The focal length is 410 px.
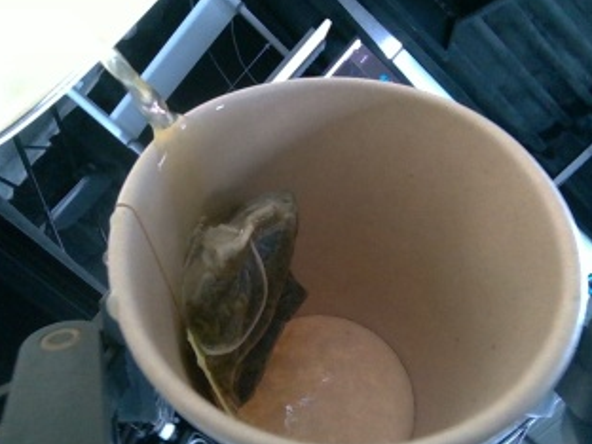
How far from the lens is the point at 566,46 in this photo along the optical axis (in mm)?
2018

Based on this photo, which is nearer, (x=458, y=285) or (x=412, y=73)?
(x=458, y=285)

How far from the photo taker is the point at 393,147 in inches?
4.14

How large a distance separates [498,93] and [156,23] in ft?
5.628

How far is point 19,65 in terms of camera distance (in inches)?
4.33

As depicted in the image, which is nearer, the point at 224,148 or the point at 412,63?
the point at 224,148

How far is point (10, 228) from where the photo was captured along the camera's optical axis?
109.7cm

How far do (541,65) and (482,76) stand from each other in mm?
301

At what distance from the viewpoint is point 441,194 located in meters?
0.100

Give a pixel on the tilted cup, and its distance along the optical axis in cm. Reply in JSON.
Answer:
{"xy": [338, 270], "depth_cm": 15.0}

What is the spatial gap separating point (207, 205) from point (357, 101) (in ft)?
0.145

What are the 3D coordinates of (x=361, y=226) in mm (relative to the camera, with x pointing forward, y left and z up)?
(132, -21, -2)

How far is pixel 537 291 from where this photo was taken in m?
0.076

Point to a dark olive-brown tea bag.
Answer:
(238, 287)

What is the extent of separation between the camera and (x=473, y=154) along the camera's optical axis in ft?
0.296

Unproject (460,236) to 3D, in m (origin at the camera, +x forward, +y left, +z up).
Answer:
(0.098, -0.038, -0.003)

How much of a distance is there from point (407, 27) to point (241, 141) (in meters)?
2.095

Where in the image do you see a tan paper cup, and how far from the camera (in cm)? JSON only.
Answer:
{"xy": [412, 279], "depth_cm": 12.7}

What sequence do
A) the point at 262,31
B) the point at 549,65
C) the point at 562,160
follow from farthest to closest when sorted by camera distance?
1. the point at 562,160
2. the point at 549,65
3. the point at 262,31

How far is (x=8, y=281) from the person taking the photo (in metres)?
1.104
